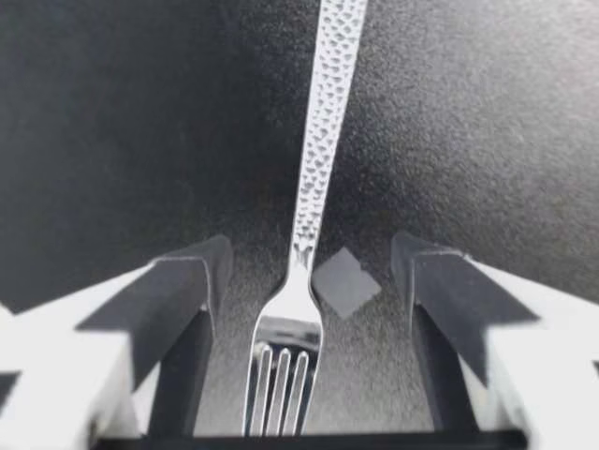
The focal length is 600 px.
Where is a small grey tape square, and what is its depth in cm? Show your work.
Pixel: (345, 282)
Opposite edges: (323, 262), (362, 306)
Size in the image = √((362 − 323)² + (306 − 262)²) = 59 px
Physical size ≈ 2.1 cm
Distance = focal length × physical size ÷ size in the image = 600 × 2.1 ÷ 59 = 21.4 cm
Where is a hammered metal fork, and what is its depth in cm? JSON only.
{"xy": [318, 169], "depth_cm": 20.1}
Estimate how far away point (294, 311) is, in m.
0.216
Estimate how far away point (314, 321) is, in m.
0.217
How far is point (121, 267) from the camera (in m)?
0.215
